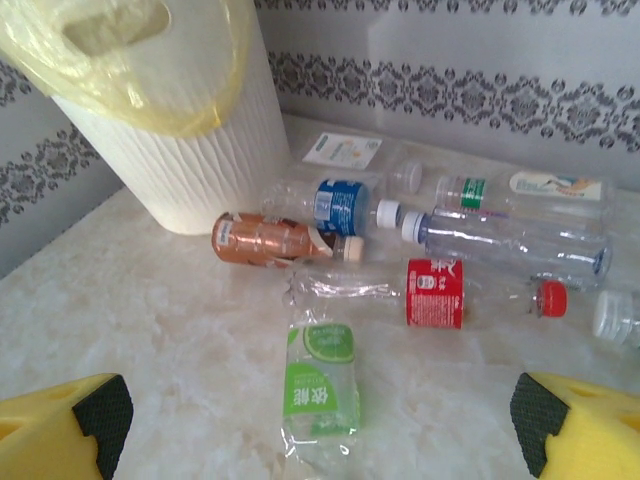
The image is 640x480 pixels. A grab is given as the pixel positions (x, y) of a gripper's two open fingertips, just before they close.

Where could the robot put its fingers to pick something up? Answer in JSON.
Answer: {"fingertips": [[280, 386], [372, 389]]}

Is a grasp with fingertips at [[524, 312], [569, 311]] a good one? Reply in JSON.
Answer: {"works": true}

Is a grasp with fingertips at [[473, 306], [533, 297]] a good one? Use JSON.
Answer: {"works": false, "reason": "finger_hits_object"}

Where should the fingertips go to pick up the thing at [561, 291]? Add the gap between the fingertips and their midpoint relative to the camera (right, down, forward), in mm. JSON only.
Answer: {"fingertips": [[519, 310], [573, 313]], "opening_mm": 42, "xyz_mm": [196, 59, 339]}

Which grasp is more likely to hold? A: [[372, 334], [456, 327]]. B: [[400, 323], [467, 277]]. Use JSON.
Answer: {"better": "B", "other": "finger_hits_object"}

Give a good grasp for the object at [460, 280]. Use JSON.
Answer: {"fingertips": [[390, 298], [475, 300]]}

